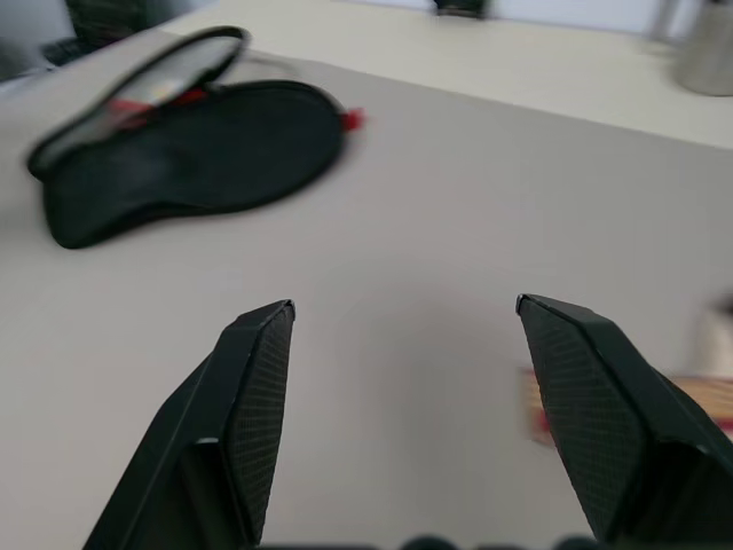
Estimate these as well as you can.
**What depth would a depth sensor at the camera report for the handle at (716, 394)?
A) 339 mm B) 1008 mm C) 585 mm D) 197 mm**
D)

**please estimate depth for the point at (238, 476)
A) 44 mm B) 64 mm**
B)

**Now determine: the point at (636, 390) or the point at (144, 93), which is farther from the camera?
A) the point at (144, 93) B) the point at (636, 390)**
A)

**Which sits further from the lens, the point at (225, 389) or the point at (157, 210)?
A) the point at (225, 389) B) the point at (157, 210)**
B)

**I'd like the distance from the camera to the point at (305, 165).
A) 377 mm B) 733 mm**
A)

